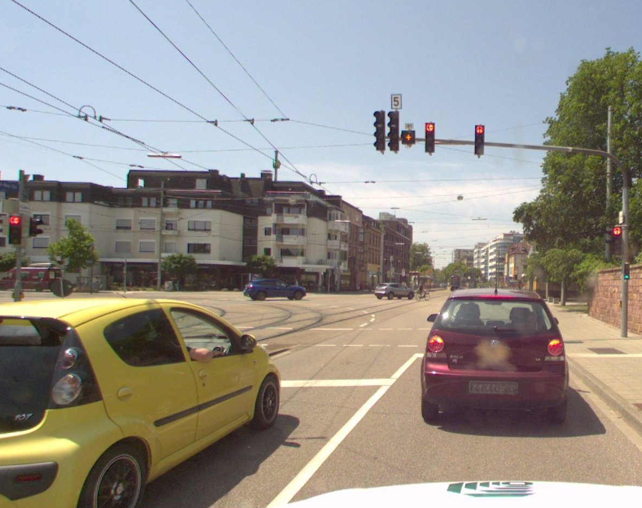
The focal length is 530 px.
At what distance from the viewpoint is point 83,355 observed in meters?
3.72

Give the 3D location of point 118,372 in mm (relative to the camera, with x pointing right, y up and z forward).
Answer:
(-1217, -765, 3904)

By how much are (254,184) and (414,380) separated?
72378mm

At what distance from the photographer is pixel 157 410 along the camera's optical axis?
4.11 meters

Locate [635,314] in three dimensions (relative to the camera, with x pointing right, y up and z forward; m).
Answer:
(9.41, -1.76, 14.02)

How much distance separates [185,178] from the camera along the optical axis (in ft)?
255

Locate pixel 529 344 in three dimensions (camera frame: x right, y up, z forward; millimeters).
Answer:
(2129, -913, 5074)

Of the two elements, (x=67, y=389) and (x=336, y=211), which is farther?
(x=336, y=211)

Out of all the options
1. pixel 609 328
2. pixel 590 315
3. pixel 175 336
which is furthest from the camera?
pixel 590 315

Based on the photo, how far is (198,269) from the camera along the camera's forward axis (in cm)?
7320

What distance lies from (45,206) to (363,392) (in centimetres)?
7437

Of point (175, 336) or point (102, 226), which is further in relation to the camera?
point (102, 226)

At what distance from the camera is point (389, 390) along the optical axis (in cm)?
732

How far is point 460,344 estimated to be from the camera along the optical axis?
5295mm

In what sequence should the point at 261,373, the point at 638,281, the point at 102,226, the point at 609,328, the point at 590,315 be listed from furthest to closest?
the point at 102,226, the point at 590,315, the point at 609,328, the point at 638,281, the point at 261,373

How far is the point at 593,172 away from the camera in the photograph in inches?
852

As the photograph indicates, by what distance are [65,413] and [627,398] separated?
218 inches

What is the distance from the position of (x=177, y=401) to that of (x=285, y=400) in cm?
229

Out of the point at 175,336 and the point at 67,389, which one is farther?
the point at 175,336

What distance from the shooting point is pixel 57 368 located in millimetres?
3637

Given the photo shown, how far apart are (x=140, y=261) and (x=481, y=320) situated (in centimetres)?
6999

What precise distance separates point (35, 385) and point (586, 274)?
20.9 meters

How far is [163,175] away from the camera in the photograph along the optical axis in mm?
78452
